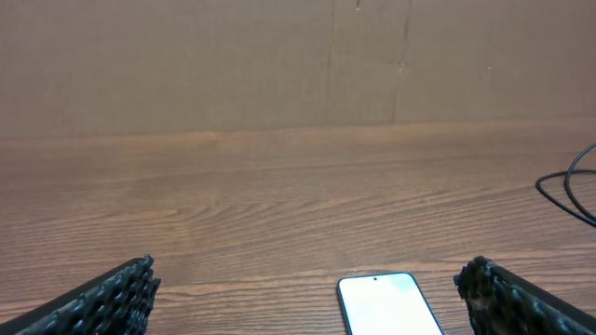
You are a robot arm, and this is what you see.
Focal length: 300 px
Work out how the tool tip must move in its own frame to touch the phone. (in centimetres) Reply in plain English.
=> The move is 7.9 centimetres to the right, 15.8 centimetres down and 11.6 centimetres forward.
